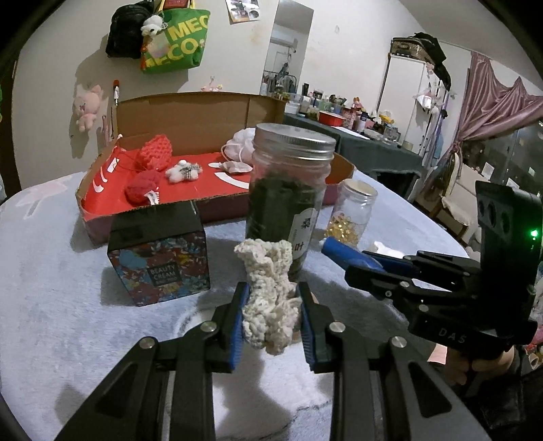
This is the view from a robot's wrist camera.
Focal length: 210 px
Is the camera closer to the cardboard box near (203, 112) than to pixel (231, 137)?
Yes.
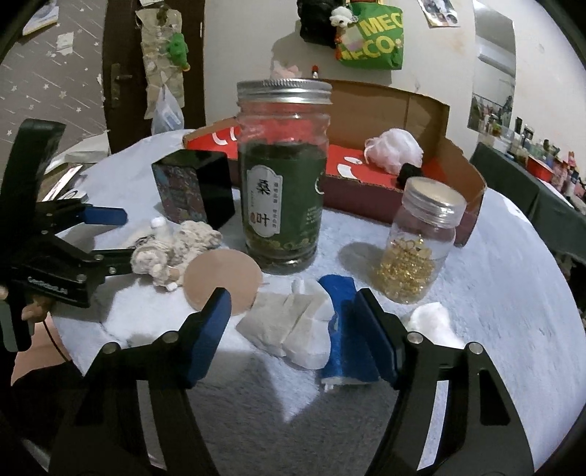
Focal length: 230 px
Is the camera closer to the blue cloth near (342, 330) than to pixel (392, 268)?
Yes.
